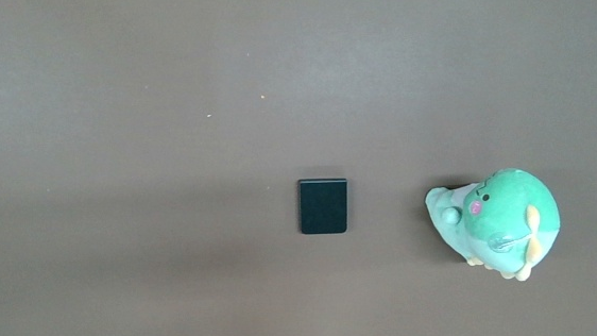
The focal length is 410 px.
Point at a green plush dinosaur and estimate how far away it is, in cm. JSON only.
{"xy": [496, 222], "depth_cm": 46.8}
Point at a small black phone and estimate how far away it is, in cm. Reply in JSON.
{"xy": [322, 204], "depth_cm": 62.2}
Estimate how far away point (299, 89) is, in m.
0.594
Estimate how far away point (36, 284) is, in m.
0.660
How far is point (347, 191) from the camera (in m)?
0.627
